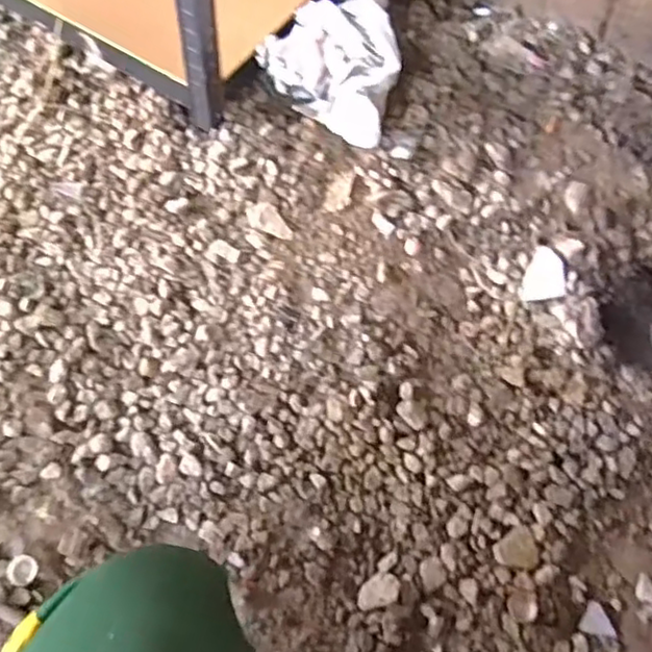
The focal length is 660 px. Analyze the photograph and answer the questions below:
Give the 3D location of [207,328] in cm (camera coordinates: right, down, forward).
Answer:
(-16.1, 0.3, 89.9)

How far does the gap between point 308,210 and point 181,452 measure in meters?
0.39

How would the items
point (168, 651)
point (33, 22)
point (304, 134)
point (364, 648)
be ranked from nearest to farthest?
point (168, 651), point (364, 648), point (304, 134), point (33, 22)

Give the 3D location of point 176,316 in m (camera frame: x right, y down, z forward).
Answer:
(-0.205, -0.014, 0.906)

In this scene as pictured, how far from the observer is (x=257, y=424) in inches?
33.27

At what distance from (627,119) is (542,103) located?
0.13 metres

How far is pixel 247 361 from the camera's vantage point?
0.88 meters

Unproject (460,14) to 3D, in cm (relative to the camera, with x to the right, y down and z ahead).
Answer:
(25.3, -58.5, 124.2)

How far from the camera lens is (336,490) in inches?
31.86

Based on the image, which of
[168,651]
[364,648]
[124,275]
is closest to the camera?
[168,651]

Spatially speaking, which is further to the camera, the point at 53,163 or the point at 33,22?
the point at 33,22

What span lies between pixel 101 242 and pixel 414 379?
0.49m

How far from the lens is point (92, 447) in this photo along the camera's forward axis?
2.710 feet

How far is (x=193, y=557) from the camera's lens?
516 millimetres

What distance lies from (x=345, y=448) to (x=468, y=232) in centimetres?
37.0

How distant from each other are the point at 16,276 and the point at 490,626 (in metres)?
0.76

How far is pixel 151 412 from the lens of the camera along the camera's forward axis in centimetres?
84.6

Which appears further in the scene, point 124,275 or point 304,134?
point 304,134

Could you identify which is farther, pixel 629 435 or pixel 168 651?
pixel 629 435

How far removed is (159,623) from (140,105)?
84.2cm

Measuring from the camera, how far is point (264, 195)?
98.7 centimetres

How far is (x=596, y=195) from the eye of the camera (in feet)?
3.20

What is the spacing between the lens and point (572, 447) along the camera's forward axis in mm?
839
